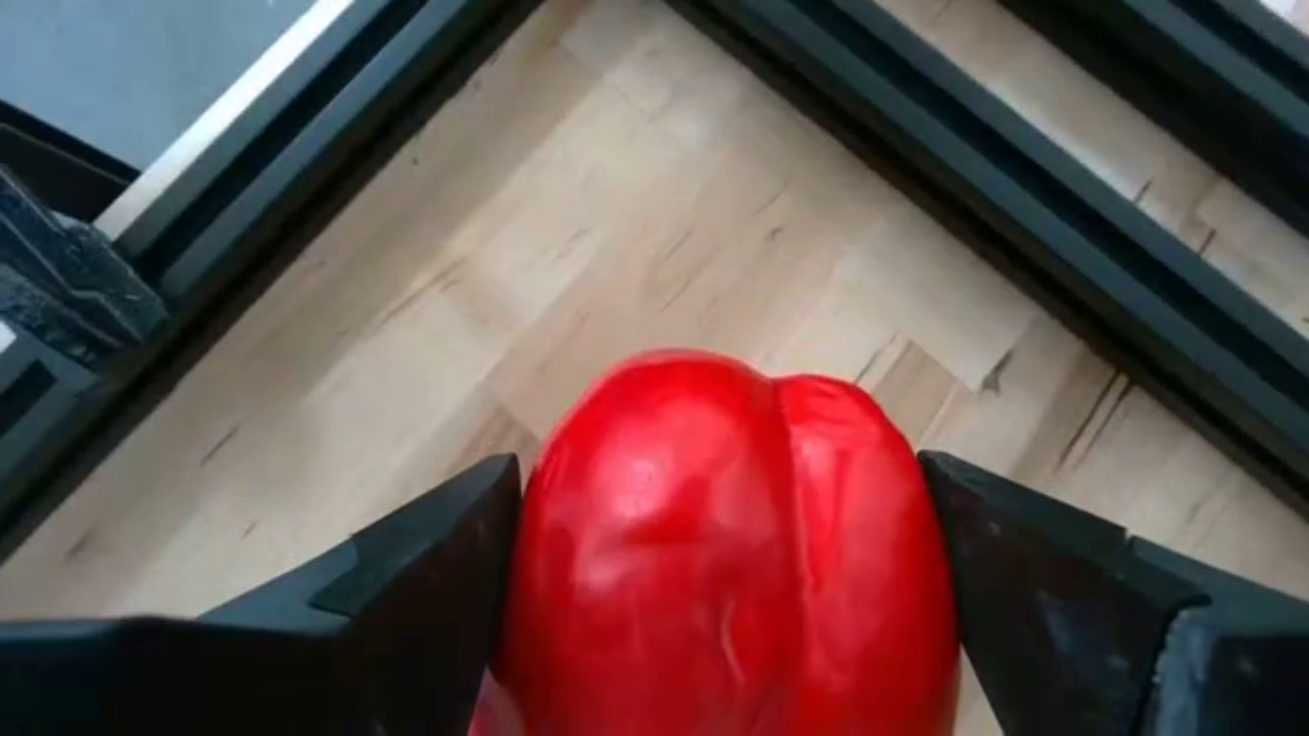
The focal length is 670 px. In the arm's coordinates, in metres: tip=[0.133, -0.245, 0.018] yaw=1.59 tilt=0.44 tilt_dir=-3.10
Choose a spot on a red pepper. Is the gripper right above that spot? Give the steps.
Red pepper: at (733, 604)
Where the gripper would land: (731, 483)
Gap right in the picture ≈ -0.002 m
Gap up in the picture ≈ -0.013 m
Picture right, in the arm's axes = (cos(yaw), sin(yaw)) = (cos(1.59), sin(1.59)) = (-0.019, 1.000)
Picture up, in the arm's axes = (-sin(yaw), cos(yaw)) = (-1.000, -0.019)
Move = gap right × picture right + gap up × picture up = -0.002 × (-0.019, 1.000) + (-0.013) × (-1.000, -0.019) = (0.013, -0.002) m
Target = tip + move = (0.133, -0.245) + (0.013, -0.002) = (0.146, -0.247) m
Distance to move = √(0.013² + (-0.002)²) = 0.013 m
Lined up (within 0.02 m)? 0.013 < 0.02, so yes
